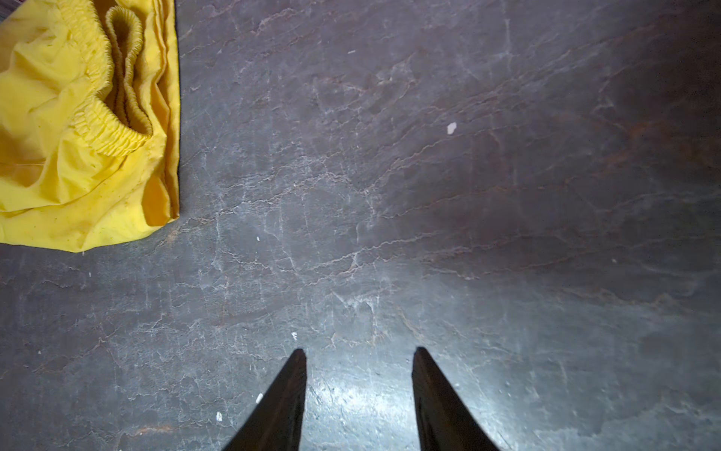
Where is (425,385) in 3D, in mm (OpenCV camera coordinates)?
(21, 47, 78)

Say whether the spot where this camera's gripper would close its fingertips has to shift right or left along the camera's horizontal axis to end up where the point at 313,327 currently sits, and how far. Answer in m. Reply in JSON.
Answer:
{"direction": "left", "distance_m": 0.031}

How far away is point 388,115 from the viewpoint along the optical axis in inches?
7.23

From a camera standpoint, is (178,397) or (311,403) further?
(178,397)

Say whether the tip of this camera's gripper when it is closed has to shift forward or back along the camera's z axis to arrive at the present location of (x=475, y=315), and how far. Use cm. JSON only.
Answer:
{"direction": "forward", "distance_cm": 6.1}

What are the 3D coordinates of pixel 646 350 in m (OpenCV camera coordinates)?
(0.147, 0.062, 0.128)

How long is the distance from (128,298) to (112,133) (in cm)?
15.8

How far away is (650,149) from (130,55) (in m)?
0.42

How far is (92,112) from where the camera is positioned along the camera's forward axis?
236mm

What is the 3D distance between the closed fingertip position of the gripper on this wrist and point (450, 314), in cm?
9.0

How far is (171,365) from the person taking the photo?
0.790 ft

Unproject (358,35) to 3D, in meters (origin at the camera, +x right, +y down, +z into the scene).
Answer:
(0.002, -0.135, 0.197)

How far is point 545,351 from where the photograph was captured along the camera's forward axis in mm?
142

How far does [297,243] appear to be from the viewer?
20.3 centimetres

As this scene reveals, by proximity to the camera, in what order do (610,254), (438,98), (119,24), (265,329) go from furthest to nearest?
(119,24), (265,329), (438,98), (610,254)

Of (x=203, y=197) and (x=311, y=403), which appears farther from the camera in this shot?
(x=203, y=197)

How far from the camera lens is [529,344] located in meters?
0.14

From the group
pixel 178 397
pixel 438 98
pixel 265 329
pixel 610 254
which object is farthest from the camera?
pixel 178 397

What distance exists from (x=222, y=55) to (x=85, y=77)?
0.536ft

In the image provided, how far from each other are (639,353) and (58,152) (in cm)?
48.3

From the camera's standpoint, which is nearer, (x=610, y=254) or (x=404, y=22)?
(x=610, y=254)

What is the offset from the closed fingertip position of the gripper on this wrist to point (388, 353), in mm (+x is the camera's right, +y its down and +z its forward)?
(23, 34, 77)

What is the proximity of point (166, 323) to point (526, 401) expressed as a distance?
0.987 ft

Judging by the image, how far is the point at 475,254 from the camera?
0.16 m

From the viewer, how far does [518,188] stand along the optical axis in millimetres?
152

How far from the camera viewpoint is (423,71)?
177 millimetres

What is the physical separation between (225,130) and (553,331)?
0.29 metres
